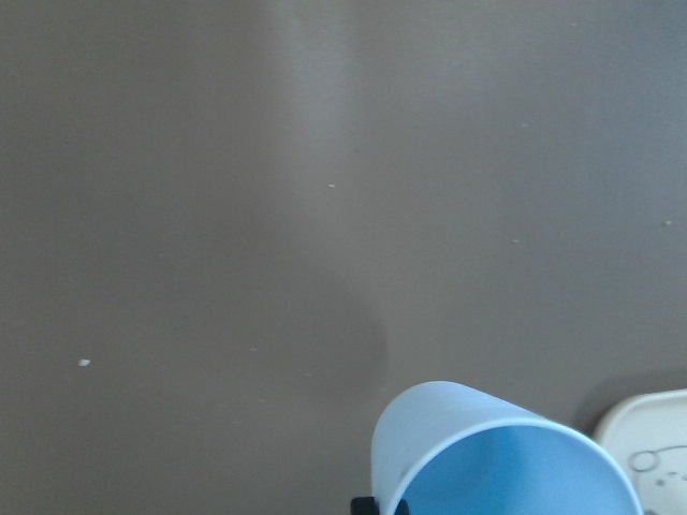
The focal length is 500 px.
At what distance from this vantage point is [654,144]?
0.998ft

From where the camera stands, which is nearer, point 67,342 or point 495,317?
point 67,342

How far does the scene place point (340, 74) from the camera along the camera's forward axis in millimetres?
271

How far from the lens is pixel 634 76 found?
30.3cm

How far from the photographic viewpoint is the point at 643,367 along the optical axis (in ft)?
0.979

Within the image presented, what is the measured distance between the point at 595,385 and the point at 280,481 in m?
0.188

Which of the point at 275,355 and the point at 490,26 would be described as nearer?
the point at 275,355

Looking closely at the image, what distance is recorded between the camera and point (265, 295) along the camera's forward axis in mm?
261

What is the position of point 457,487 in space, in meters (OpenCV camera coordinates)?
(0.051, 0.102, 0.223)

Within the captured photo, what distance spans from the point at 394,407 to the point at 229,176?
0.466 ft

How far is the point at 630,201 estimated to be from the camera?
0.986ft

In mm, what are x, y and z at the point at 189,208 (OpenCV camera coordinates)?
(-79, -26, 255)

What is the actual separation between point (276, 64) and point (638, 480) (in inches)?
12.43

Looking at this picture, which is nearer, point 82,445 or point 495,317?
point 82,445

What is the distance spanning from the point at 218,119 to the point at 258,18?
5.9cm

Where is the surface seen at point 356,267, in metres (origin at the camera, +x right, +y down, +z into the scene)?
(0.007, 0.004, 0.270)

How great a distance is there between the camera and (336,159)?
0.883ft

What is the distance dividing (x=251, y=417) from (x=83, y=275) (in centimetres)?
11.0

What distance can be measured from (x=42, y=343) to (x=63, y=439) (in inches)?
1.87

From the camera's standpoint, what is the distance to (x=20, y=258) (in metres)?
0.240

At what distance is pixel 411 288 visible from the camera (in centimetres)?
27.5
